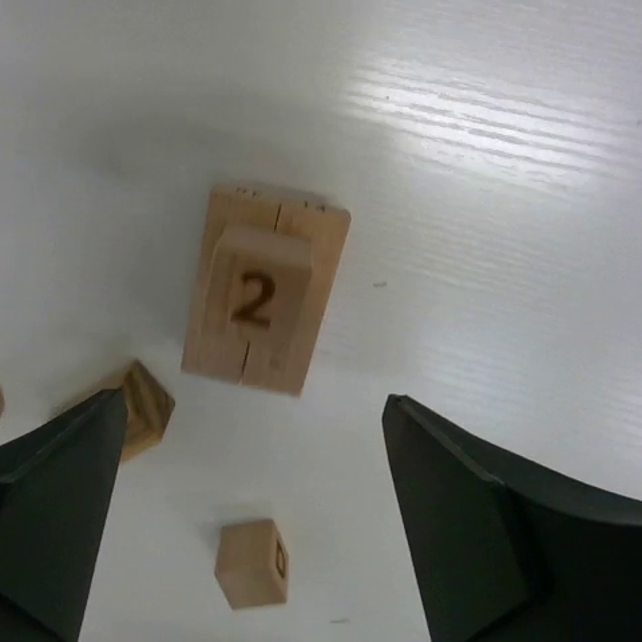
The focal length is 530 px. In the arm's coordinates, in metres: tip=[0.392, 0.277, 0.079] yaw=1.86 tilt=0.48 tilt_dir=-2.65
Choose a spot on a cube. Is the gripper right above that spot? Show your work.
Cube: pixel (253, 562)
Spot straight below the gripper: (261, 350)
Offset right in the picture ~ -0.007 m
Offset up in the picture ~ -0.129 m
Picture right, in the arm's axes = (cos(yaw), sin(yaw)) = (cos(1.86), sin(1.86)) = (-0.285, 0.958)
Picture up, in the arm's axes = (-sin(yaw), cos(yaw)) = (-0.958, -0.285)
Move = offset right * picture right + offset up * picture up = -0.007 * (-0.285, 0.958) + (-0.129) * (-0.958, -0.285) = (0.126, 0.030) m
Goal = tip + move = (0.392, 0.277) + (0.126, 0.030) = (0.518, 0.307) m
Distance to move = sqrt(0.126**2 + 0.030**2) = 0.130 m
Lined up (within 0.02 m)? 0.130 >= 0.02, so no
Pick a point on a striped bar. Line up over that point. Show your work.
Striped bar: pixel (141, 408)
Spot straight below the gripper: (261, 350)
Offset right in the picture ~ -0.055 m
Offset up in the picture ~ -0.042 m
Picture right, in the arm's axes = (cos(yaw), sin(yaw)) = (cos(1.86), sin(1.86)) = (-0.285, 0.958)
Picture up, in the arm's axes = (-sin(yaw), cos(yaw)) = (-0.958, -0.285)
Move = offset right * picture right + offset up * picture up = -0.055 * (-0.285, 0.958) + (-0.042) * (-0.958, -0.285) = (0.056, -0.041) m
Goal = tip + move = (0.392, 0.277) + (0.056, -0.041) = (0.448, 0.236) m
Distance to move = sqrt(0.056**2 + (-0.041)**2) = 0.069 m
Lined up already (within 0.02 m)? 0.069 >= 0.02, so no
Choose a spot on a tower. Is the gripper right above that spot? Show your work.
Tower: pixel (256, 297)
Spot straight below the gripper: (261, 350)
Offset right in the picture ~ -0.001 m
Offset up in the picture ~ 0.022 m
Picture right, in the arm's axes = (cos(yaw), sin(yaw)) = (cos(1.86), sin(1.86)) = (-0.285, 0.958)
Picture up, in the arm's axes = (-sin(yaw), cos(yaw)) = (-0.958, -0.285)
Move = offset right * picture right + offset up * picture up = -0.001 * (-0.285, 0.958) + 0.022 * (-0.958, -0.285) = (-0.021, -0.007) m
Goal = tip + move = (0.392, 0.277) + (-0.021, -0.007) = (0.371, 0.270) m
Distance to move = sqrt((-0.021)**2 + (-0.007)**2) = 0.022 m
Lined up (within 0.02 m)? 0.022 >= 0.02, so no
